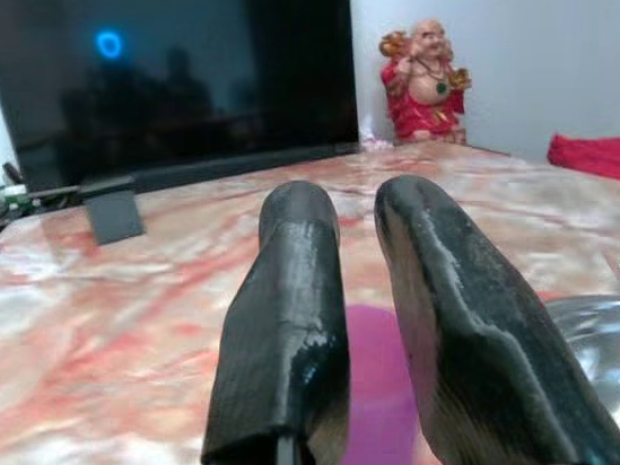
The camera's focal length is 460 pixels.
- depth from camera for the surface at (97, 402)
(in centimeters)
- 32.5 cm
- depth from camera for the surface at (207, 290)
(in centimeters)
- 46.1 cm
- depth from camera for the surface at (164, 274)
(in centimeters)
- 50.9 cm
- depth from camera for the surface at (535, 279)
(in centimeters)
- 41.4 cm
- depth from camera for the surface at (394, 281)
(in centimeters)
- 9.0 cm
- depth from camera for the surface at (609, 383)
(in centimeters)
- 26.4 cm
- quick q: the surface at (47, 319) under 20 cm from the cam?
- no
